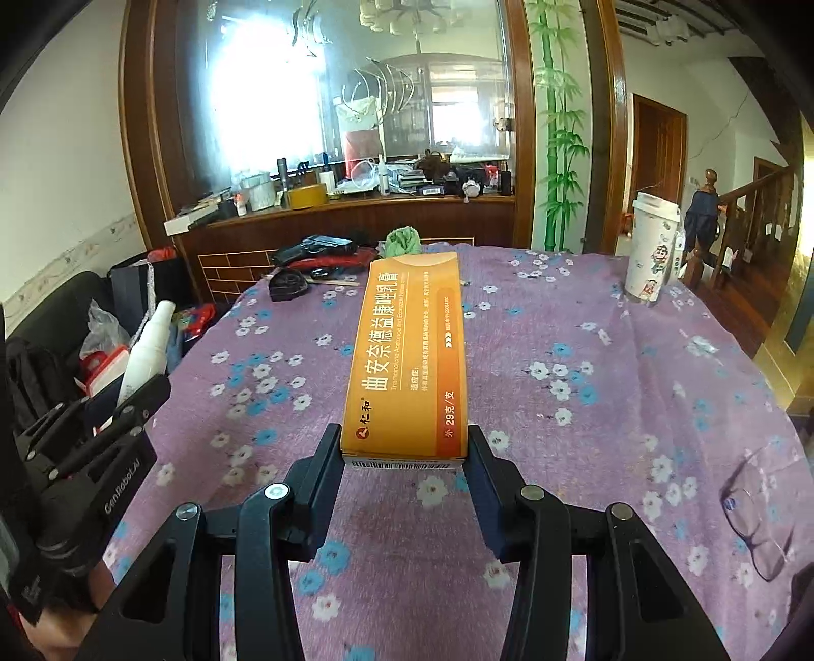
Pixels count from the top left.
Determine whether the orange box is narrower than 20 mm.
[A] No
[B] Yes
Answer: A
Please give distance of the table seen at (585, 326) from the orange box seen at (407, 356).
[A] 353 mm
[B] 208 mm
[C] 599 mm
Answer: A
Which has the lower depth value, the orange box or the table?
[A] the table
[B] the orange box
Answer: B
